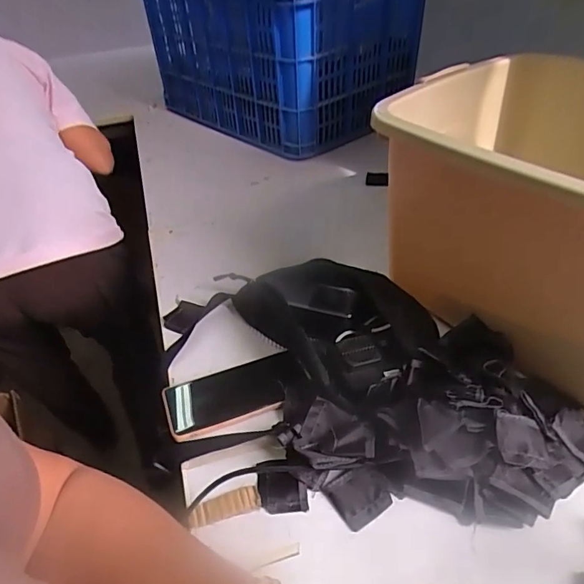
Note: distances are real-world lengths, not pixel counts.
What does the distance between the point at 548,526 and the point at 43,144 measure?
0.93 m

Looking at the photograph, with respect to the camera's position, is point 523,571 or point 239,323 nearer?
point 523,571

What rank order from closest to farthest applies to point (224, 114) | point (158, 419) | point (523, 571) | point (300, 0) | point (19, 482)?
point (19, 482) < point (523, 571) < point (300, 0) < point (158, 419) < point (224, 114)

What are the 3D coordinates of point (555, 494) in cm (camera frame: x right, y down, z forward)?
(23.1, 17.9, 40.3)

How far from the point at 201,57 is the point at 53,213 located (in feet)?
2.24

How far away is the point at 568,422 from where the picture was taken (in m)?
0.46

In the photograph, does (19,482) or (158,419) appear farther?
(158,419)

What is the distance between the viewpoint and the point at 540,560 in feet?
1.24

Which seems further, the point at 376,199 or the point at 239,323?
the point at 376,199

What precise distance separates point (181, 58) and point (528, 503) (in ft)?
4.37

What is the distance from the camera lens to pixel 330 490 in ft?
1.41

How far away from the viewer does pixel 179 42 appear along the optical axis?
4.200 feet

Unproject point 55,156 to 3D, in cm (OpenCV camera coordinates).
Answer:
(-42.3, -23.9, 84.1)

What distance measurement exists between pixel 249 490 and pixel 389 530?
0.14m

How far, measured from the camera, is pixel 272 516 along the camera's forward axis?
416mm

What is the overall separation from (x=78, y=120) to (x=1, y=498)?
3.066ft

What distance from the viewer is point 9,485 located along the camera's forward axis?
255 millimetres

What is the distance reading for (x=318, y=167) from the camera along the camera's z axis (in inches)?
42.07

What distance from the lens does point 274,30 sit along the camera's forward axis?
39.61 inches

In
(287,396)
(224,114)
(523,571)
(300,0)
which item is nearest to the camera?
(523,571)

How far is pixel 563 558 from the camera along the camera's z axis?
0.38m

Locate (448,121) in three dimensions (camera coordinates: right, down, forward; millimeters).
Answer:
(202, -219, 636)

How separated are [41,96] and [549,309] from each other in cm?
94.2
